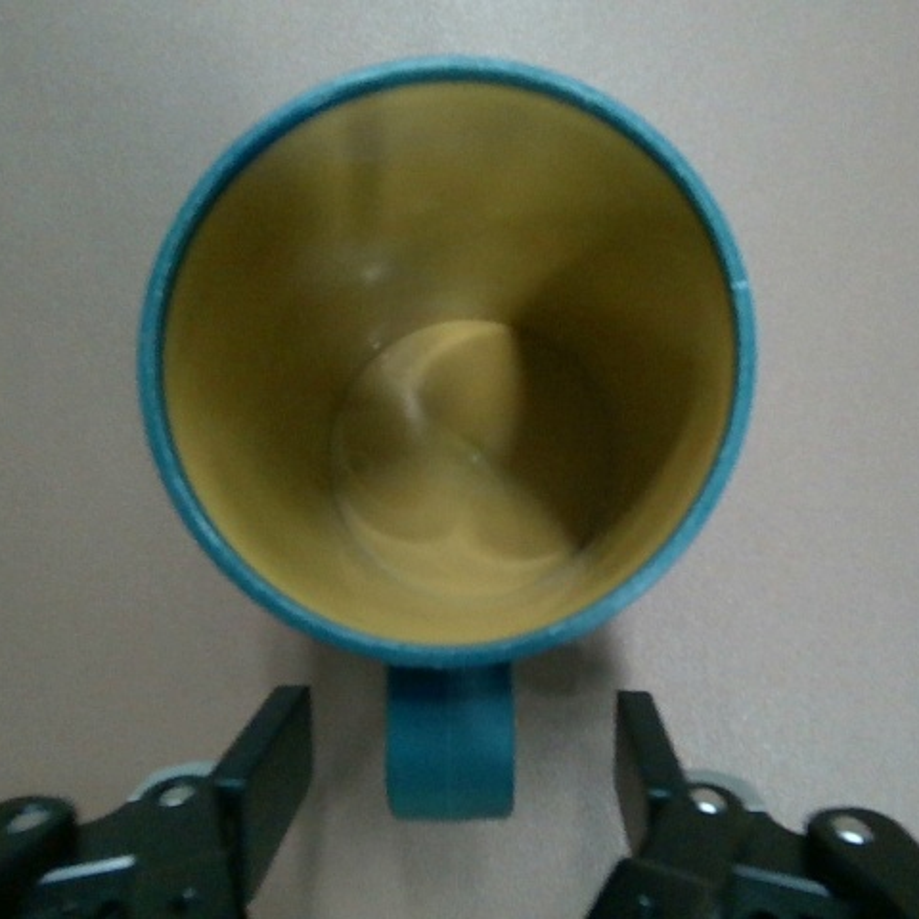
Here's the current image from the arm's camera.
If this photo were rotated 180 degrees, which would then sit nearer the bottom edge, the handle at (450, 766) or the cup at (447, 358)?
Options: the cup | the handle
the cup
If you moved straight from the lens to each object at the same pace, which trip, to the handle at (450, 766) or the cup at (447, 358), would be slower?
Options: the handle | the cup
the cup
